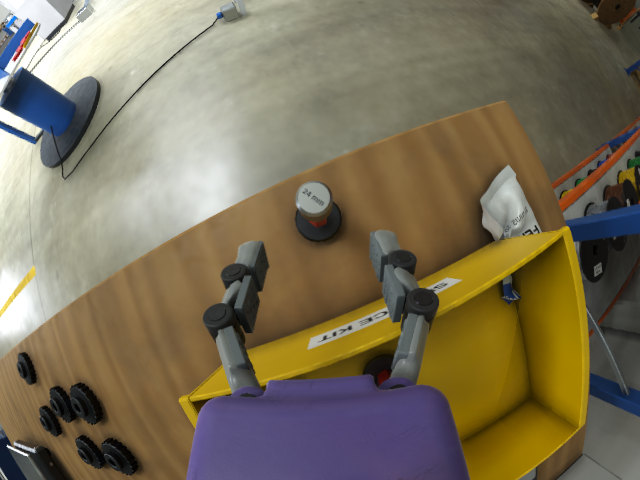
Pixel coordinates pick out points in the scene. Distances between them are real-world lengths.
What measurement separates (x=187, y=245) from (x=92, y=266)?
60.36 inches

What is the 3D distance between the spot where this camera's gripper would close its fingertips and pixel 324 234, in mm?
107

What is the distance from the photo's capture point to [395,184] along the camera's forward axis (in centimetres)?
24.6

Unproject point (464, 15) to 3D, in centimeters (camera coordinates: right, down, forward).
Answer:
(111.1, -172.7, 122.4)

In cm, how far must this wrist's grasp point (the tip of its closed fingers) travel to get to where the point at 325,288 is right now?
11.5

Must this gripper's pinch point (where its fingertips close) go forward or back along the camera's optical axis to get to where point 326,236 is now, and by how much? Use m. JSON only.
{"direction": "forward", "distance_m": 0.106}

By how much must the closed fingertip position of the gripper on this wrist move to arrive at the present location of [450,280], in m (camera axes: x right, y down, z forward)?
(0.100, 0.021, 0.048)

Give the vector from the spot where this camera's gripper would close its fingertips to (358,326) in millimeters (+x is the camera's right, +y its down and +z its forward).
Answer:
(28, 51, 44)

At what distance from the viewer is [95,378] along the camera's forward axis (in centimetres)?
23.6

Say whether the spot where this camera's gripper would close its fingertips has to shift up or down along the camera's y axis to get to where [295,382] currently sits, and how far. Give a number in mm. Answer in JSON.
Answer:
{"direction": "down", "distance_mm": 26}

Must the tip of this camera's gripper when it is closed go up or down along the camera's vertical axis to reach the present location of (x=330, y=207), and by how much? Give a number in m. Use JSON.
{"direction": "up", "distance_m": 0.031}

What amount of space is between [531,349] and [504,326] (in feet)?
0.16

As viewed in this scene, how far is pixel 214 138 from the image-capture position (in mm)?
1167

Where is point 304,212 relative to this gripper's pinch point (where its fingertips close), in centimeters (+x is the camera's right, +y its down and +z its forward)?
(-0.9, -2.7, 3.1)

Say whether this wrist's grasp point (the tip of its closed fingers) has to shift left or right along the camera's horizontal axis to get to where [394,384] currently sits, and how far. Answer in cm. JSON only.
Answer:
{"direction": "right", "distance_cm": 2.2}

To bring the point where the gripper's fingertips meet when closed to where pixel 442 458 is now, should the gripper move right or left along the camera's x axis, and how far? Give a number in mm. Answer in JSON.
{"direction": "right", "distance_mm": 25}

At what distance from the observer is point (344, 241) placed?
243 millimetres

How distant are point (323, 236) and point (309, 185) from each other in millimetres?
81

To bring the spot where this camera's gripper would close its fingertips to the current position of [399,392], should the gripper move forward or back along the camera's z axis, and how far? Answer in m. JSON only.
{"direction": "back", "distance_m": 0.079}

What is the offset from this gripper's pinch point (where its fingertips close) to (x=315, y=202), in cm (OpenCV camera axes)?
(-0.2, -3.4, 3.0)
